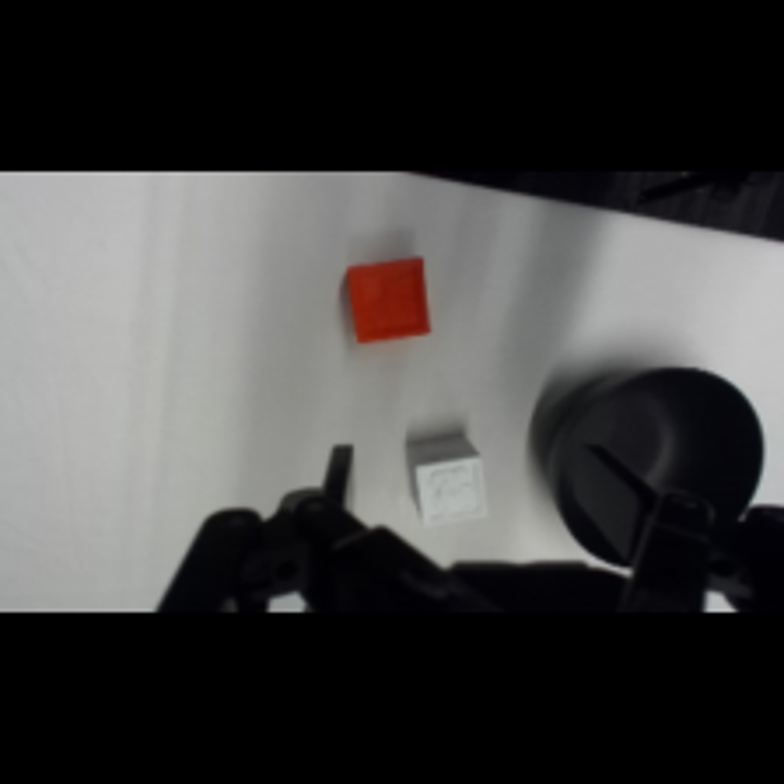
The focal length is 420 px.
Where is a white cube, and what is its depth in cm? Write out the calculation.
Position in the image: (449, 488)
Edges: (413, 486), (482, 476)
Size in the image = √((482 - 413)² + (486 - 476)²) = 70 px
Physical size ≈ 5.8 cm
Distance = focal length · physical size / size in the image = 420 · 5.8 / 70 = 34.8 cm
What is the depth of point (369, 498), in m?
0.397
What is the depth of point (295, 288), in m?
0.350
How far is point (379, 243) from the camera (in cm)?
34.7
